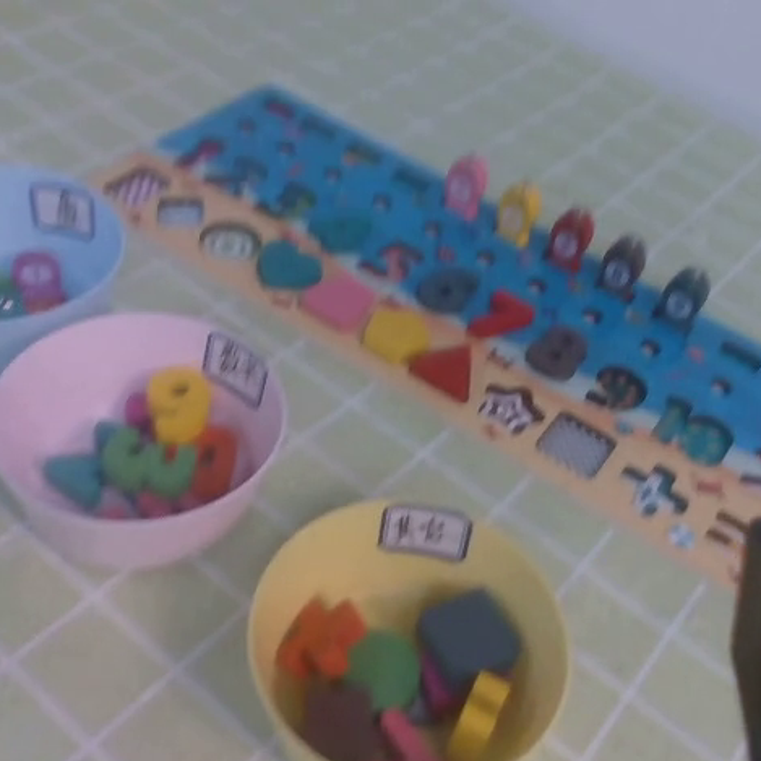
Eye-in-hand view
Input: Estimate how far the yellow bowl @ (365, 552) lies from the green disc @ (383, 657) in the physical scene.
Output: ~4.8 centimeters
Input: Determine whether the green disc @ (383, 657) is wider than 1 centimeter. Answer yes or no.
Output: Yes
